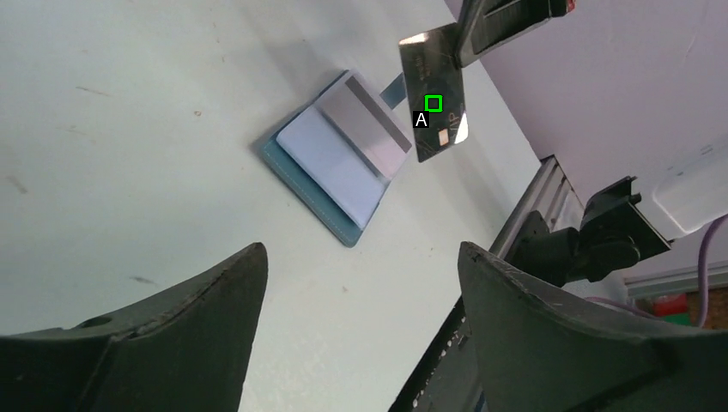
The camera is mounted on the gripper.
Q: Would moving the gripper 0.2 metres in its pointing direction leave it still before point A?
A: No
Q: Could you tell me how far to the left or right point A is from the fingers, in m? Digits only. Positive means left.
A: -0.049
